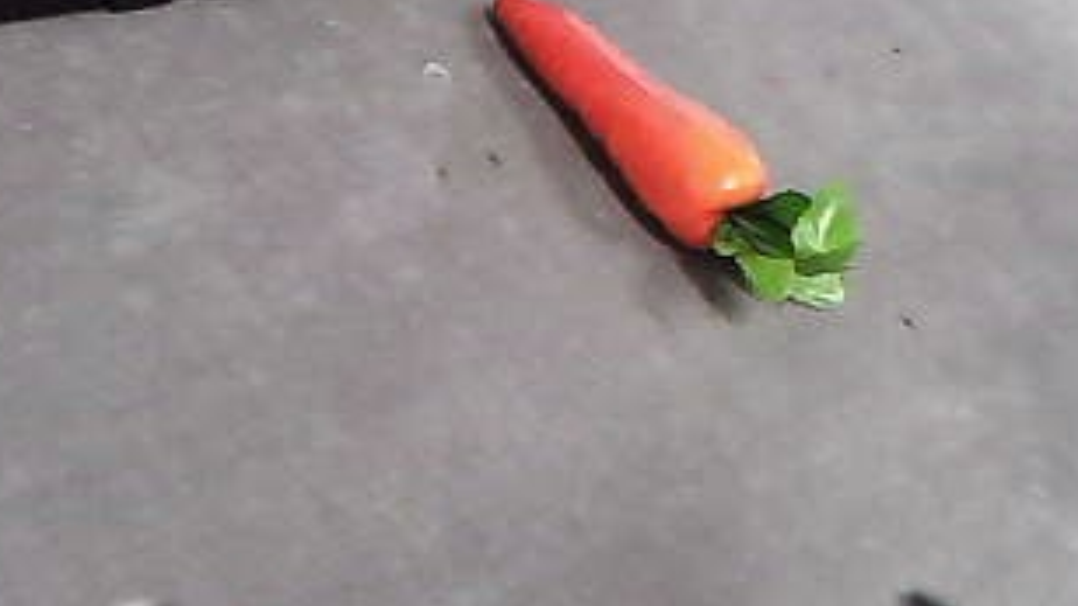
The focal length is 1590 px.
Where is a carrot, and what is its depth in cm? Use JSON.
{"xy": [691, 162], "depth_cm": 54.8}
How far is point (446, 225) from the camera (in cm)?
53.1
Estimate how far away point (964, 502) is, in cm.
53.6
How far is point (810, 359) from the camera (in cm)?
55.6
